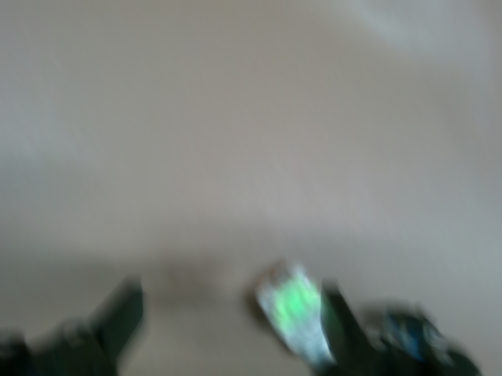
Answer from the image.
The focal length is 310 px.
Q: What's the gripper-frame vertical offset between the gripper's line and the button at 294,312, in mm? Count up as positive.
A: -21
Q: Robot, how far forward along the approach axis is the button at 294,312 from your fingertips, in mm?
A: 34
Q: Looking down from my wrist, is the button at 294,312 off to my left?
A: no
